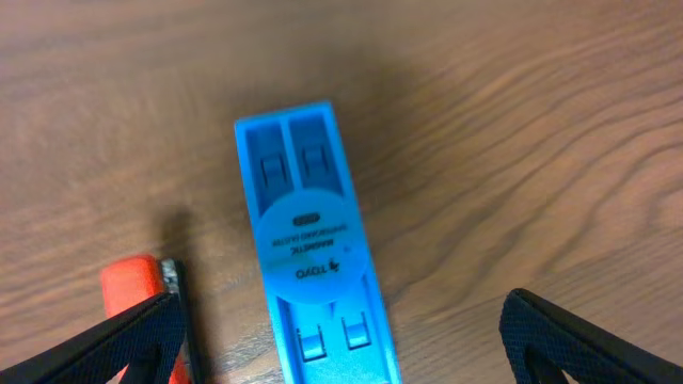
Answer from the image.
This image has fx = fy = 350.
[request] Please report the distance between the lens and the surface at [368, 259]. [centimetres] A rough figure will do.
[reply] 17
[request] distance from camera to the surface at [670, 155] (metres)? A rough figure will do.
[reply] 0.21
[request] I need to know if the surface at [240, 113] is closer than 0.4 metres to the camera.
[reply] yes
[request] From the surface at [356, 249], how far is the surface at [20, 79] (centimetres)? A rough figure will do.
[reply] 22
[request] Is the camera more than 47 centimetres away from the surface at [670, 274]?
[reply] no
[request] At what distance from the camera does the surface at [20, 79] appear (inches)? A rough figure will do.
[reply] 8
